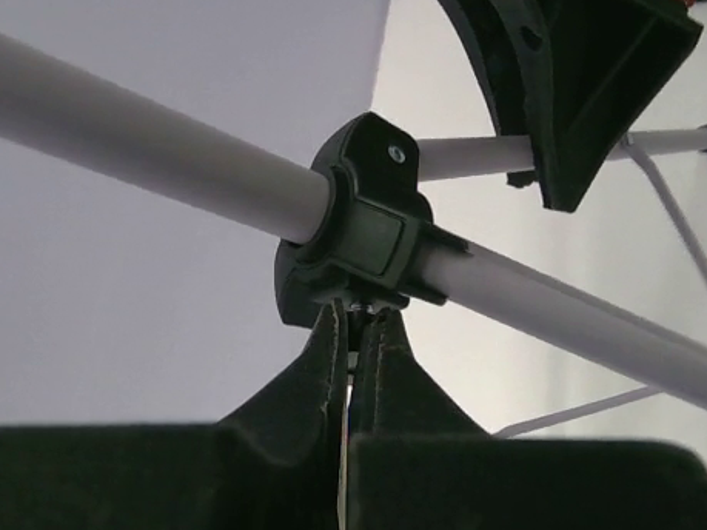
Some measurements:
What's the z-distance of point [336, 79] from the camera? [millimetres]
Close to 738 mm.
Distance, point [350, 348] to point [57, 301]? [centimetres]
approx 49.8 cm
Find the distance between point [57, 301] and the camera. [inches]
Estimated at 21.3 in.
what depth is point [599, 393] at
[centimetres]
Its depth is about 39.5 cm.
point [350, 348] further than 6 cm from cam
yep
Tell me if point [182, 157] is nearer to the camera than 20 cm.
yep
